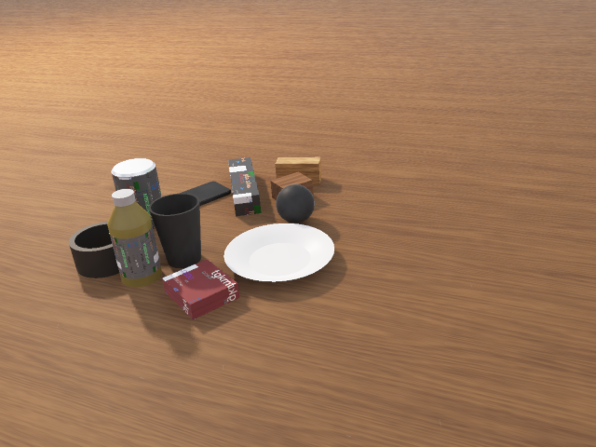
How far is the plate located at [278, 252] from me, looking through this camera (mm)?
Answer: 871 mm
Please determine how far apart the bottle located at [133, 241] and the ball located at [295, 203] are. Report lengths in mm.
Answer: 272 mm
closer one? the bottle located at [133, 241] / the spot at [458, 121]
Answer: the bottle located at [133, 241]
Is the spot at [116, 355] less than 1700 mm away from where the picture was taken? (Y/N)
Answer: Y
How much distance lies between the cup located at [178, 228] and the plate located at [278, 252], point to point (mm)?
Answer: 161 mm
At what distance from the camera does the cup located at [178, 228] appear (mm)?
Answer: 814 mm
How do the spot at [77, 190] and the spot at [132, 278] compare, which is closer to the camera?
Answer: the spot at [132, 278]
